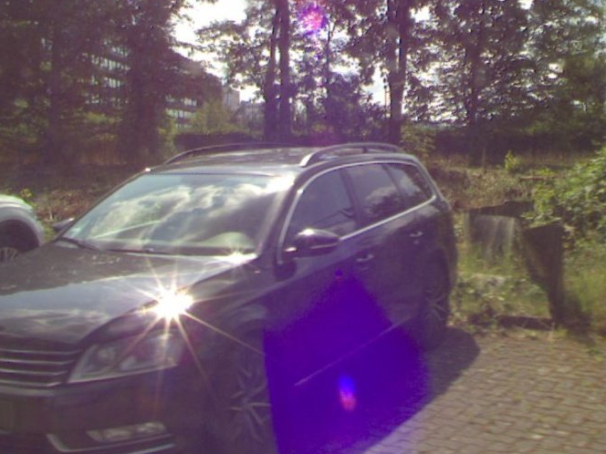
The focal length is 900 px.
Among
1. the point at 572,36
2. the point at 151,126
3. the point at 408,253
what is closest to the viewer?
the point at 408,253

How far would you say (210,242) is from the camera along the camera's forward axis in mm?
6491

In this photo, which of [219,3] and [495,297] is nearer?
[495,297]

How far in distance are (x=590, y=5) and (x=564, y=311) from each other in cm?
4265

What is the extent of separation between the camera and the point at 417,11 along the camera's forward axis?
53.9 meters

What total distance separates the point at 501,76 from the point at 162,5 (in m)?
20.0

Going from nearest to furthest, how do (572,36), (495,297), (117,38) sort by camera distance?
(495,297) < (572,36) < (117,38)

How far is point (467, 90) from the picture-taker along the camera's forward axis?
49.0 metres

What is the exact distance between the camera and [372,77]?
160 ft

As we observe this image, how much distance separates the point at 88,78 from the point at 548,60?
92.4 ft

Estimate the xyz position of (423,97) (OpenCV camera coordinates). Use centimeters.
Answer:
(654, -675, 4780)

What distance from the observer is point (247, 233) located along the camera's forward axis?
6.48m

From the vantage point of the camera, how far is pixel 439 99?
47.0m

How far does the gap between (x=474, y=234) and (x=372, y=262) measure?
3.35 metres

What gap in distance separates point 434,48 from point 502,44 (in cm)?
480

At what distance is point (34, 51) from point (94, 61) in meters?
4.11

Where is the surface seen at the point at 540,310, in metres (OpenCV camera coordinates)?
(2.05, 0.68, 7.73)

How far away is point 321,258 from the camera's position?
16.1 ft

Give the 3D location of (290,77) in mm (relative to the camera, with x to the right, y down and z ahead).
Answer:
(-672, -8294, 51234)

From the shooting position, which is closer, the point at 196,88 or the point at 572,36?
the point at 572,36

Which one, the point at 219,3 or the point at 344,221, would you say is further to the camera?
the point at 219,3

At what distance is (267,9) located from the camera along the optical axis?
2006 inches

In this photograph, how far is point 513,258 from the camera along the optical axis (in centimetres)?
860
